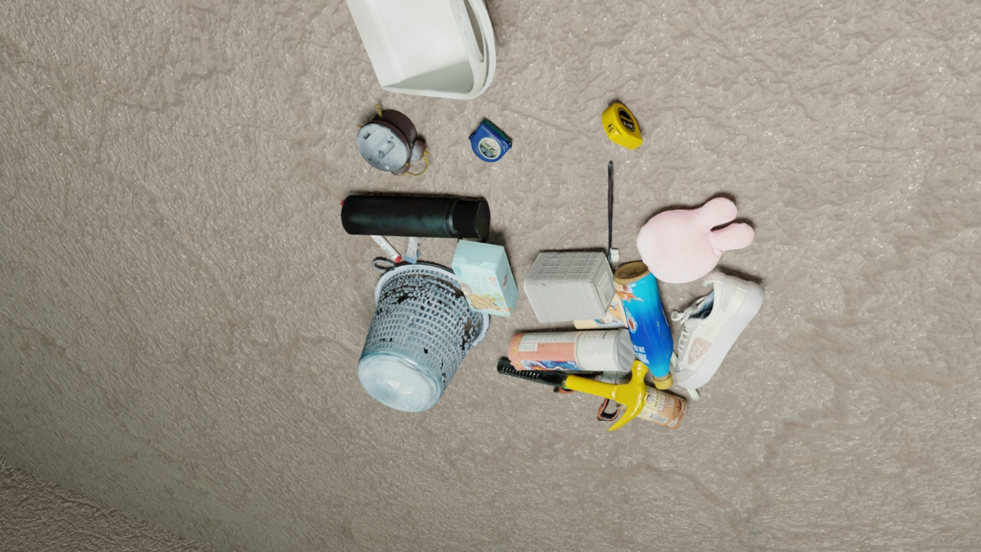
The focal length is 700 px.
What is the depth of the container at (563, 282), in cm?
110.4
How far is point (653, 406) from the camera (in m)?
1.22
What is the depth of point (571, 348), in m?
1.18
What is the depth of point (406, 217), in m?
1.12
